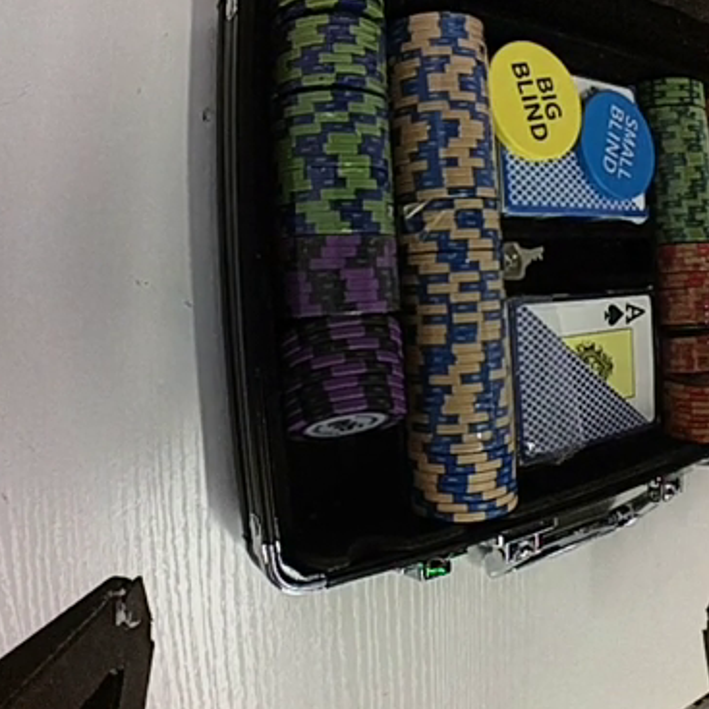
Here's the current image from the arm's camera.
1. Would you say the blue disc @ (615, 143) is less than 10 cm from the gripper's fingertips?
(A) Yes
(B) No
B
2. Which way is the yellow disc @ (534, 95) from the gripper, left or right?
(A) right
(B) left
A
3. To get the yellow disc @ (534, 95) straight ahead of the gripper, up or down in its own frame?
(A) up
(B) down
A
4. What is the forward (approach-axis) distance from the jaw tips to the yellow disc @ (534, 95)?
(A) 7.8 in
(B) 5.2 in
A
